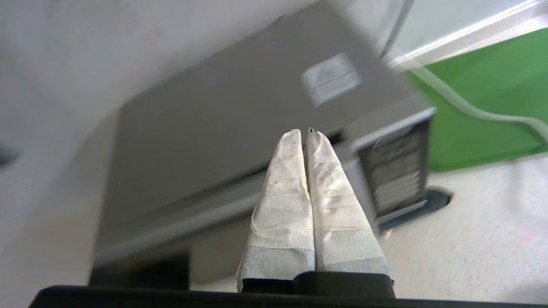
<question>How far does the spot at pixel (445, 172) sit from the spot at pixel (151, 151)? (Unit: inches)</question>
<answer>21.2 in</answer>
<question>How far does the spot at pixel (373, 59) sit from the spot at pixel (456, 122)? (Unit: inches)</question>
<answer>12.1 in</answer>
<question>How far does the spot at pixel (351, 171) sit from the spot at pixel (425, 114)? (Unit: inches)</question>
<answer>4.0 in</answer>
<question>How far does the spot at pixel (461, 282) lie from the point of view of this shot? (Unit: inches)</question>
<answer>16.9 in</answer>
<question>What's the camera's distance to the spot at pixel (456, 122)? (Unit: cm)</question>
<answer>54.7 cm</answer>
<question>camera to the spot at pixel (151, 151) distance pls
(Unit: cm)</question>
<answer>46.1 cm</answer>
